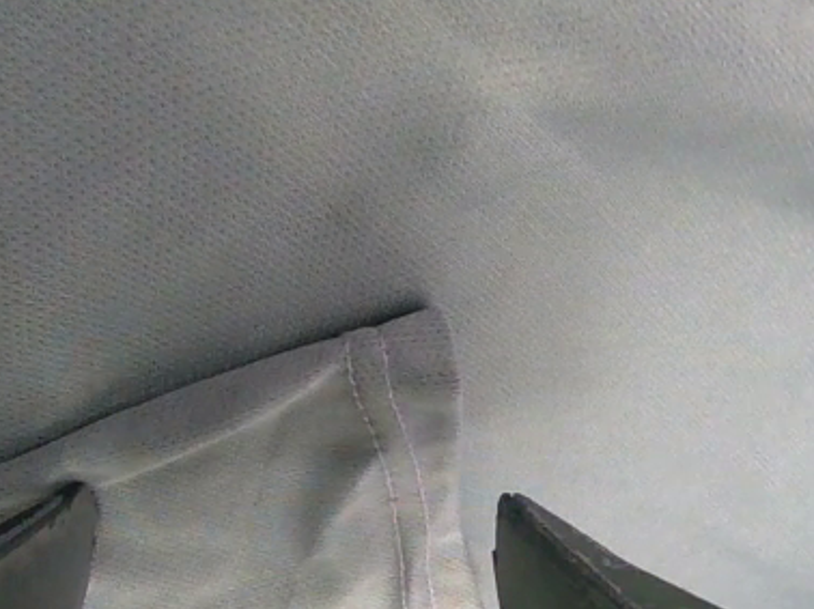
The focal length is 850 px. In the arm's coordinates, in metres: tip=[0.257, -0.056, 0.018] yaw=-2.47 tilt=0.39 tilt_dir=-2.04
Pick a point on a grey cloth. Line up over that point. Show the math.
Grey cloth: pixel (37, 156)
Where the gripper would land: (270, 470)
Offset right in the image: about -0.028 m
Offset up in the image: about 0.067 m
Image right, in the arm's axes = (cos(yaw), sin(yaw)) = (cos(-2.47), sin(-2.47)) = (-0.783, -0.622)
Image up, in the arm's axes = (-sin(yaw), cos(yaw)) = (0.622, -0.783)
Move = offset right * image right + offset up * image up = -0.028 * (-0.783, -0.622) + 0.067 * (0.622, -0.783) = (0.064, -0.035) m
New position = tip + move = (0.257, -0.056) + (0.064, -0.035) = (0.321, -0.091) m
Distance to move = sqrt(0.064^2 + (-0.035)^2) = 0.073 m
Already lined up (within 0.02 m)? 0.073 >= 0.02, so no
